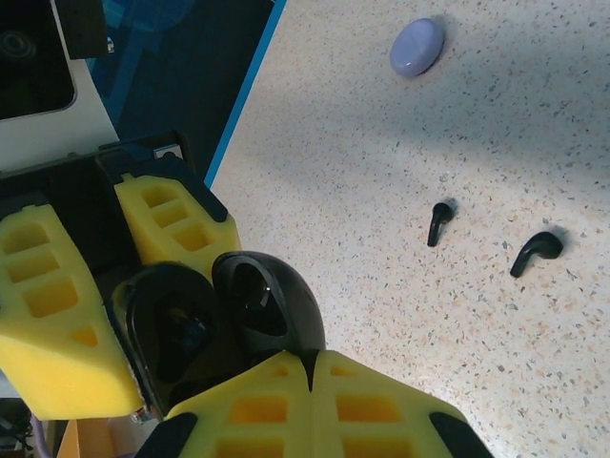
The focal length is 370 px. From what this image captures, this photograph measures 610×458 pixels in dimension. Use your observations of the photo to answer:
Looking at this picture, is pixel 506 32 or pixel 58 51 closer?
pixel 58 51

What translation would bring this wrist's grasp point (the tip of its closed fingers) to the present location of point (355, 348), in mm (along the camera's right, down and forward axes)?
(39, 62, 217)

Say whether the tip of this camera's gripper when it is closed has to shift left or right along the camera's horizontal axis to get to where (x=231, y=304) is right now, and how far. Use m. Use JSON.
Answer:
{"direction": "left", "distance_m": 0.020}

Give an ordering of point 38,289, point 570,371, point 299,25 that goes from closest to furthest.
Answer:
point 38,289
point 570,371
point 299,25

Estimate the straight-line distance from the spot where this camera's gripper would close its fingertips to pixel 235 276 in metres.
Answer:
0.030

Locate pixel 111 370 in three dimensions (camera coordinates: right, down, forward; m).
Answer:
(-0.042, 0.030, 0.080)

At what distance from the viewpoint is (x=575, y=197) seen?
0.687ft

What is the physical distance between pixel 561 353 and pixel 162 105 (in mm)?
670

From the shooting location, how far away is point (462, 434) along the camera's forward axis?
5.6 cm

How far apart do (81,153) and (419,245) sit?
229 mm

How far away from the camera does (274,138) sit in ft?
1.709

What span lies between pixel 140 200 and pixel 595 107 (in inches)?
9.70

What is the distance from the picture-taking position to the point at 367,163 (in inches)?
13.99

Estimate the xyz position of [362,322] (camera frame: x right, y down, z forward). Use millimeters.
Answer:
(47, 74, 311)

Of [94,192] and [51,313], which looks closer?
[51,313]

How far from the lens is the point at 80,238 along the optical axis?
135mm

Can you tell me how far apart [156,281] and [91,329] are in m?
0.020

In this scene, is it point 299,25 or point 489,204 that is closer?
point 489,204

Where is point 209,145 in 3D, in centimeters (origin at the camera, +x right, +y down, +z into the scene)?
(-18.8, -16.9, 72.2)

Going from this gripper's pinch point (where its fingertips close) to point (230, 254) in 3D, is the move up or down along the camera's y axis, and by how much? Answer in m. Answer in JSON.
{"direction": "up", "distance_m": 0.029}

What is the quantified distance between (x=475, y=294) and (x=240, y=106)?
57.0 centimetres

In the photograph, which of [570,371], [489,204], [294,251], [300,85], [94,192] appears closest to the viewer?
[94,192]

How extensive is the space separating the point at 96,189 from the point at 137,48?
587 mm

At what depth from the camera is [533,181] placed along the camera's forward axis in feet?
0.753

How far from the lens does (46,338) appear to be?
8.3cm

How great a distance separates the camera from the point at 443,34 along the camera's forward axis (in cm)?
31.9

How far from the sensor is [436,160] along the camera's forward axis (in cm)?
29.3
